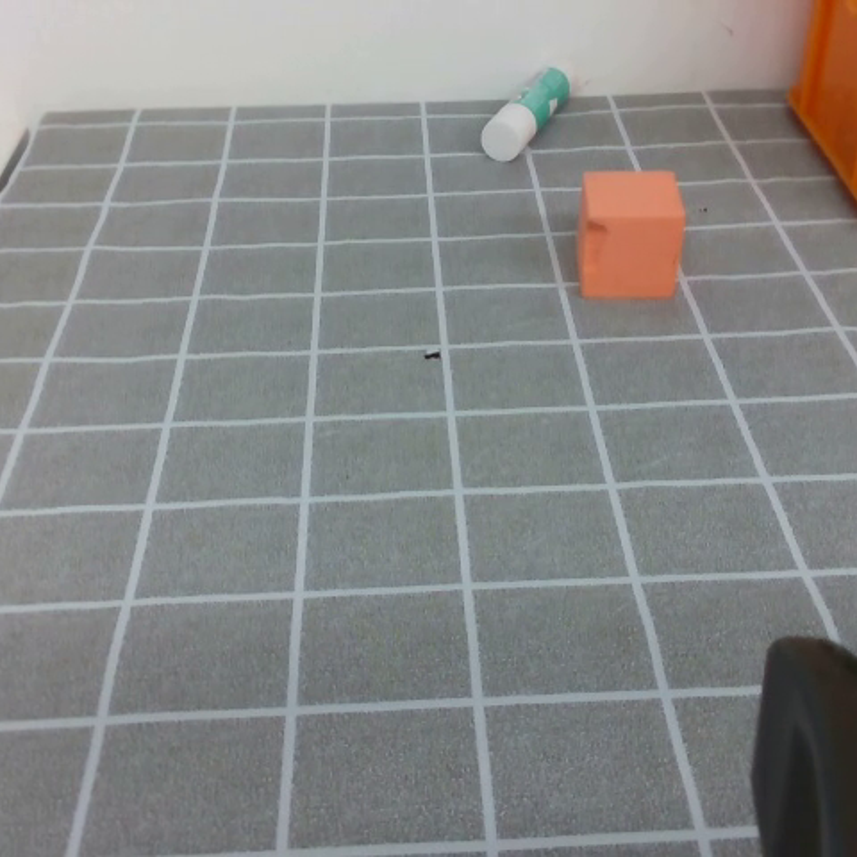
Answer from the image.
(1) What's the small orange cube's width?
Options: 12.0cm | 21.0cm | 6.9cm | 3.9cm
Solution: 3.9cm
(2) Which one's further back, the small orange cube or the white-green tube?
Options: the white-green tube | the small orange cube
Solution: the white-green tube
